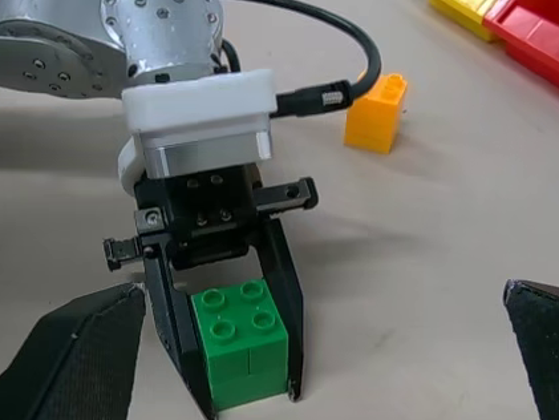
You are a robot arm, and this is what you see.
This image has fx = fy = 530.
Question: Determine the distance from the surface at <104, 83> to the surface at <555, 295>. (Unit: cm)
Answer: It's about 22.7 cm.

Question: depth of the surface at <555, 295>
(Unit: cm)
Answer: Approximately 8.6 cm.

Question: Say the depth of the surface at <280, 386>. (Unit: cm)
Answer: 21.2 cm, roughly.

